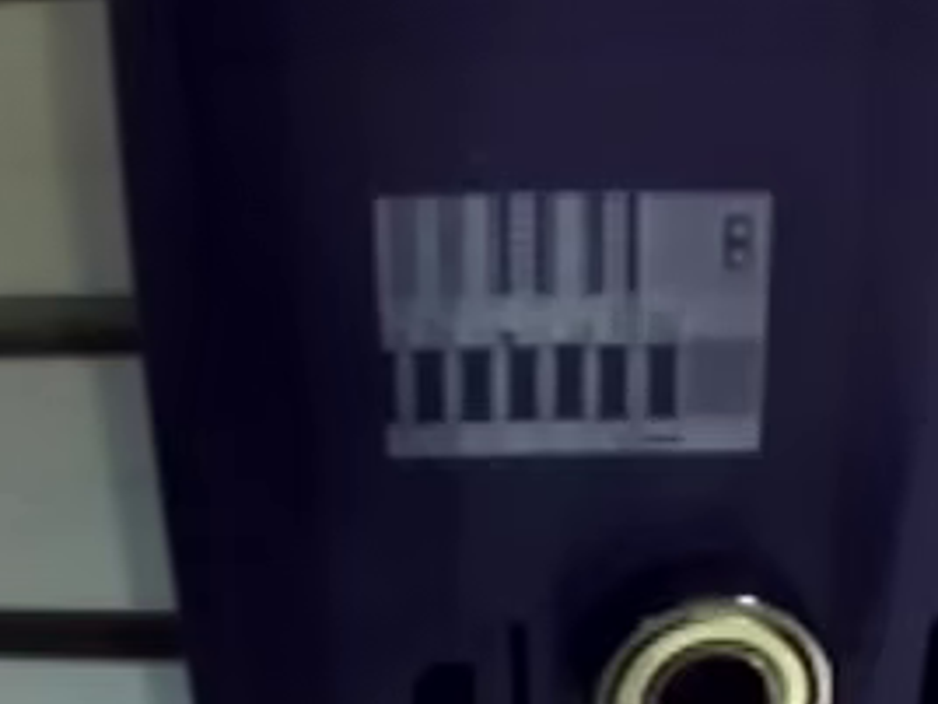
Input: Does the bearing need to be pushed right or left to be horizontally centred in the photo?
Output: left
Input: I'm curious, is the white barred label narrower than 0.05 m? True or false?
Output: True.
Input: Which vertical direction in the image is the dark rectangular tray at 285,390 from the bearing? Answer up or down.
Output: up
